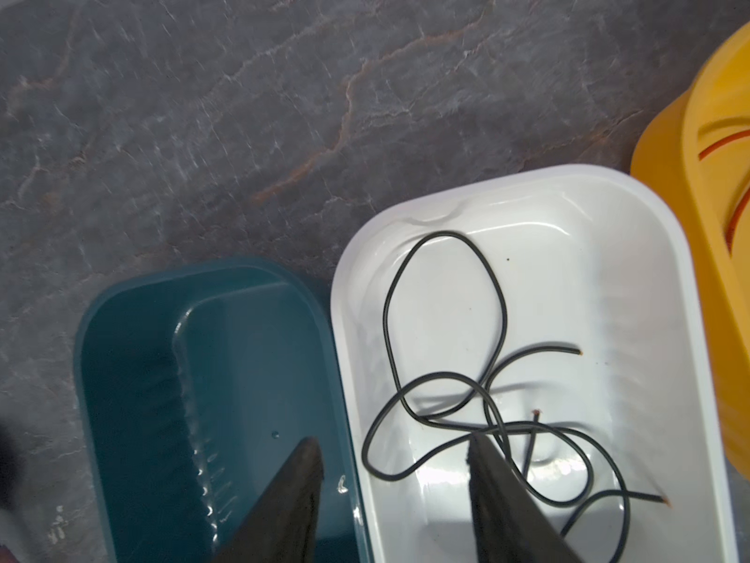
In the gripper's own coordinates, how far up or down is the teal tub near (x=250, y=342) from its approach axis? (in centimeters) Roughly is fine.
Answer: Down by 6 centimeters.
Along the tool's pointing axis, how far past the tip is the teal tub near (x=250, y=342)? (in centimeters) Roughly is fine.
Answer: About 13 centimeters.
